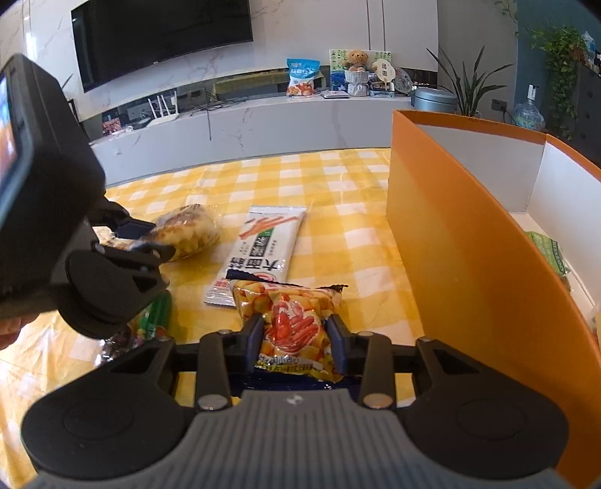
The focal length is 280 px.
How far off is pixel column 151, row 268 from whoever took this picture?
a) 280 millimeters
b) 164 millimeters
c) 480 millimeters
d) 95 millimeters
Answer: b)
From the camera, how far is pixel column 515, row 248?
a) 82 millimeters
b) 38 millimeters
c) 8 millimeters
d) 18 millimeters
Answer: a)
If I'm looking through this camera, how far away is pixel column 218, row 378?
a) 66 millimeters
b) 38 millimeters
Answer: a)
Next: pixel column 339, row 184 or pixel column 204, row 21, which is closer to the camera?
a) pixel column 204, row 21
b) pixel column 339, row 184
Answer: b)
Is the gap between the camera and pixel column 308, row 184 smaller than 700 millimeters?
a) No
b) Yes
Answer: b)
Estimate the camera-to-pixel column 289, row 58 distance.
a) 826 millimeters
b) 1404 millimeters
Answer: b)
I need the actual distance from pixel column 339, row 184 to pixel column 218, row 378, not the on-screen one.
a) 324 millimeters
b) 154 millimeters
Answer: a)
